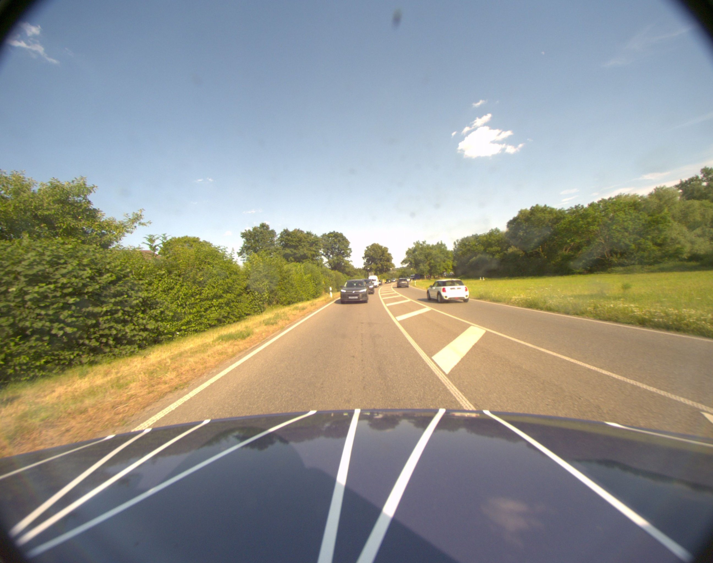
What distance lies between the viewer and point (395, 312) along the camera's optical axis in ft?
40.7

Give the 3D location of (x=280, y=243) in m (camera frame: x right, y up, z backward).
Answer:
(-19.89, 10.56, -64.56)

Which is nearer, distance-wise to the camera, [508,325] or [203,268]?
[508,325]

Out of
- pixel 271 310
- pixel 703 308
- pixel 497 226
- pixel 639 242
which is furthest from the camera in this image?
pixel 497 226

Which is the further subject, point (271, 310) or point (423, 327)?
point (271, 310)

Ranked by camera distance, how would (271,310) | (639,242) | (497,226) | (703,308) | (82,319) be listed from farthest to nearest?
(497,226) > (639,242) > (271,310) > (703,308) > (82,319)

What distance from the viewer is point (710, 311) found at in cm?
733

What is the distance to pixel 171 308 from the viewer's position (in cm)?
739

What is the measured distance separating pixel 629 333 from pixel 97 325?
43.1ft

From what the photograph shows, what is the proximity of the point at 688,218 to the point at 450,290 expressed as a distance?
81.1 metres

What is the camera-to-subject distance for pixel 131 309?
594 centimetres

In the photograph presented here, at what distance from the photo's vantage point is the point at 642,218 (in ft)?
136

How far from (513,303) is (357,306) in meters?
8.59

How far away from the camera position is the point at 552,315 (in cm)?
1000

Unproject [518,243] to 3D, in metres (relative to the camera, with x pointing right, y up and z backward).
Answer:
(48.00, 12.09, -74.84)

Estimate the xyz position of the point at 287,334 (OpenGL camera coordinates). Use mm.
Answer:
(-2305, -1622, -8132)

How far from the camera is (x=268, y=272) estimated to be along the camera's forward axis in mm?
15543

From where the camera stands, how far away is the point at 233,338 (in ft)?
22.2

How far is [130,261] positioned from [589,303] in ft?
54.8

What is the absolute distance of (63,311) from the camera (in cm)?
472

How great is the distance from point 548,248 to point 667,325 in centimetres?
6181

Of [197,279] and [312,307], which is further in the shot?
[312,307]

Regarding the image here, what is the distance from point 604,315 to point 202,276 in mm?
13723
